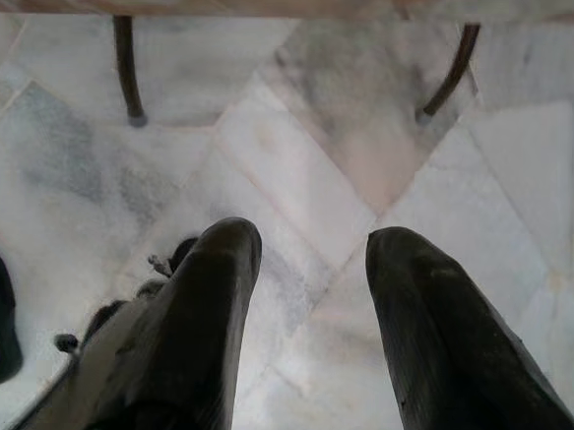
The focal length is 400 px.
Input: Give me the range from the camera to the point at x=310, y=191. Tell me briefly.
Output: Approximately 65.8cm.
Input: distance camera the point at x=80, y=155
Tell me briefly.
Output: 59.8cm or so.
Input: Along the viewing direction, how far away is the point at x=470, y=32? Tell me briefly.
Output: Roughly 51.4cm from the viewpoint.
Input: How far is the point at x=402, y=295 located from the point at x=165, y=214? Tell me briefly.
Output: I get 58.5cm.
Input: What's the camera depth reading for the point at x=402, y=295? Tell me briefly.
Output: 7.5cm, roughly.
